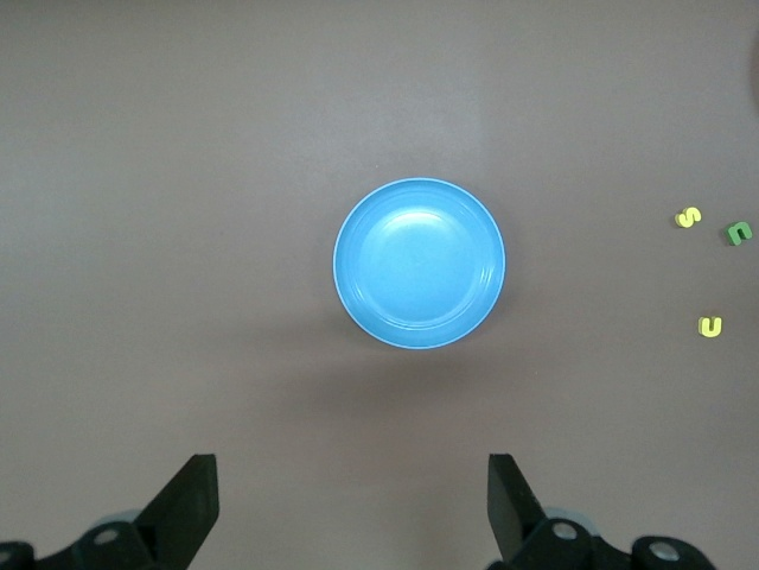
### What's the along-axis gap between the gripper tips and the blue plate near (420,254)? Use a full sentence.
The gripper's remaining advance to be level with the blue plate near (420,254) is 38.7 cm.

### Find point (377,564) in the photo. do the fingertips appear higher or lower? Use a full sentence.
In the photo, the fingertips appear higher than point (377,564).

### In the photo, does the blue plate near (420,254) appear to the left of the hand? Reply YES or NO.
NO.

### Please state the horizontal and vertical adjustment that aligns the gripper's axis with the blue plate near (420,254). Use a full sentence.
The sideways and vertical offset from the gripper's axis to the blue plate near (420,254) is 5.3 cm right and 7.1 cm up.

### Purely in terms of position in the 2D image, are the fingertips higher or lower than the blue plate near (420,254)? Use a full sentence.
In the 2D image, the fingertips appear lower than the blue plate near (420,254).

